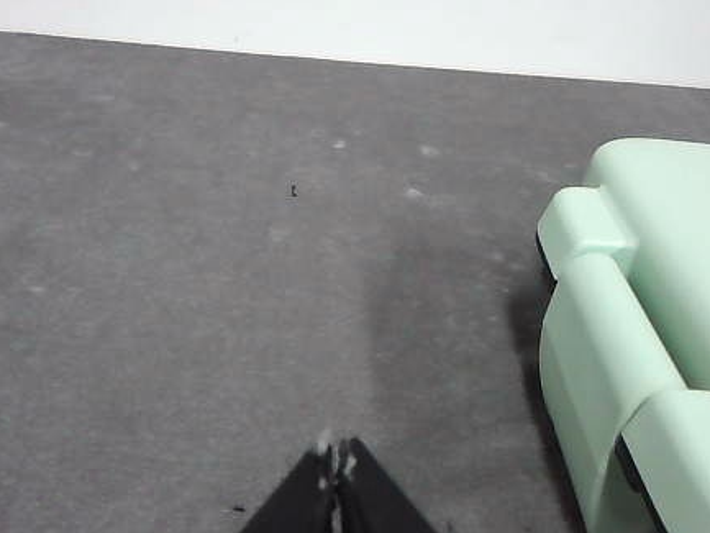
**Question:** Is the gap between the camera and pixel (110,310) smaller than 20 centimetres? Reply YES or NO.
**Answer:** NO

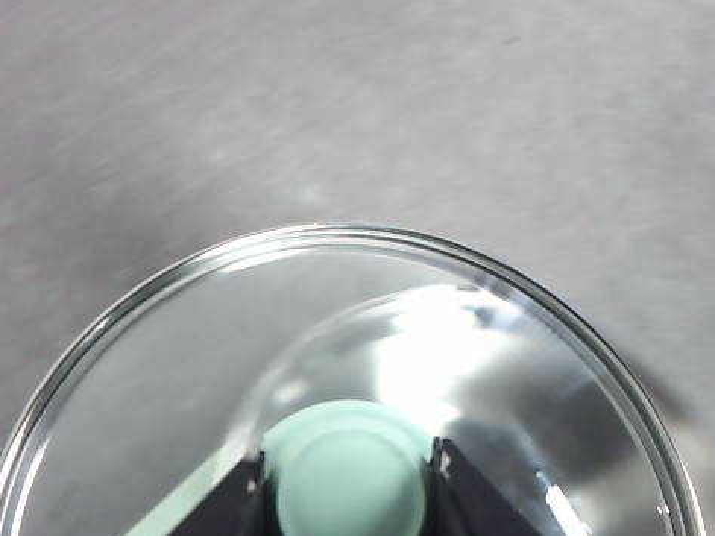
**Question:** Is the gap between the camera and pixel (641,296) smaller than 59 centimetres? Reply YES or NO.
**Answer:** YES

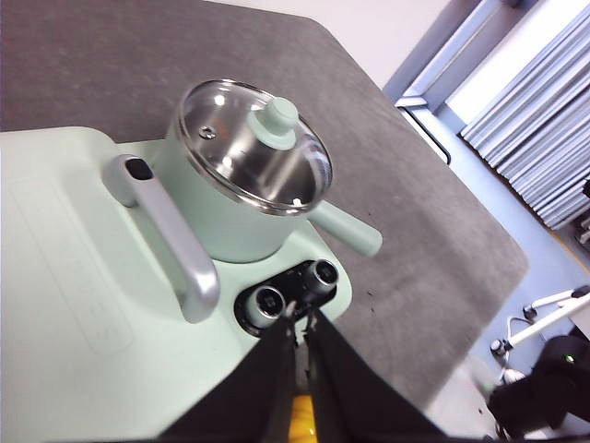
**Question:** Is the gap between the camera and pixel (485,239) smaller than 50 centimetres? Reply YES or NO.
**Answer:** NO

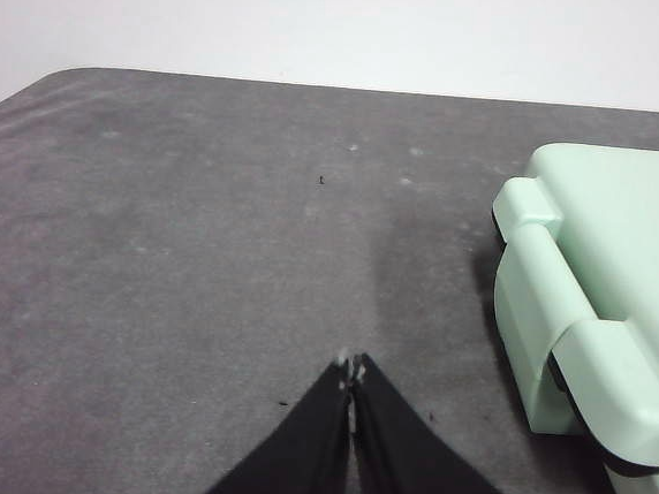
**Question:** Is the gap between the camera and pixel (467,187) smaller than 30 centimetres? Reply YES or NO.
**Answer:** NO

